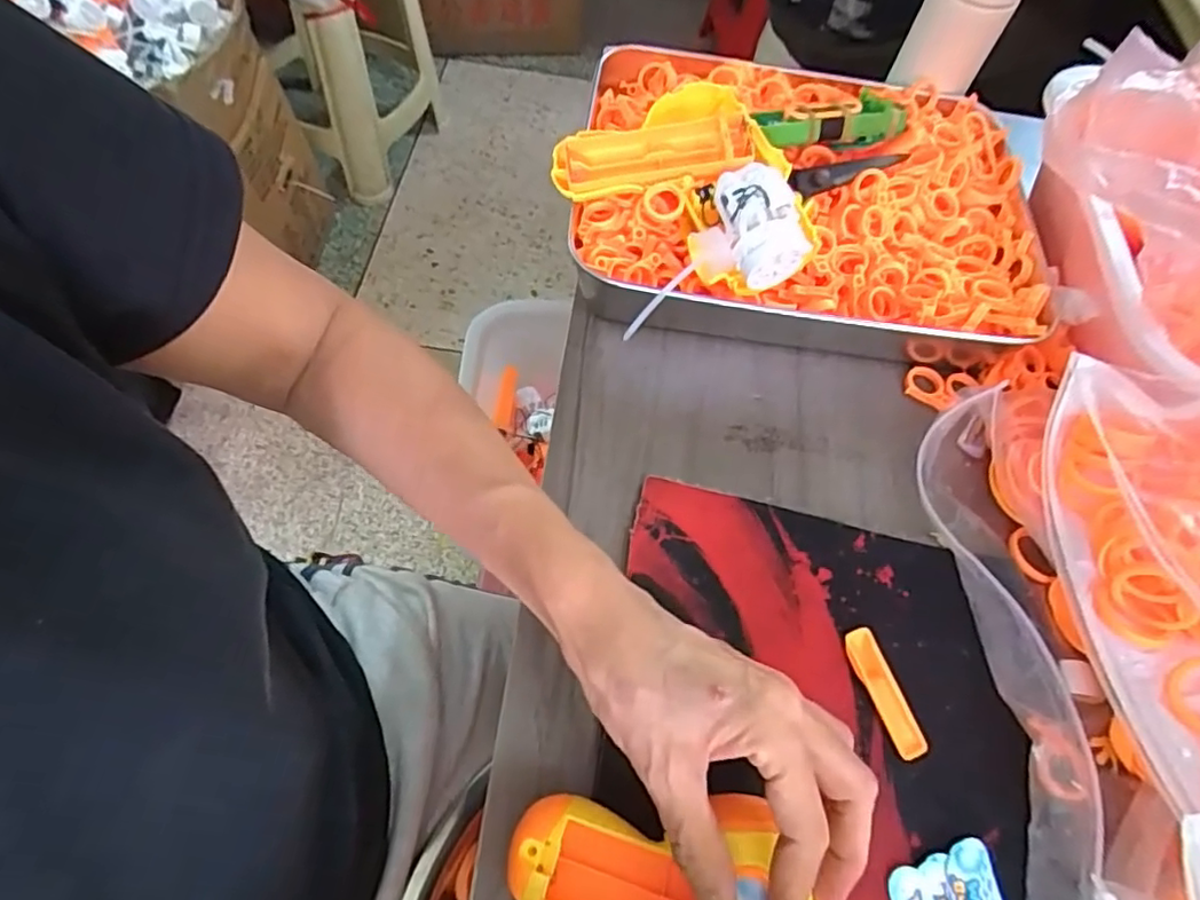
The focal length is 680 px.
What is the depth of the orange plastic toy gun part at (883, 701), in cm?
34.0
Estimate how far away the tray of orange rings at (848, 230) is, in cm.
46.6
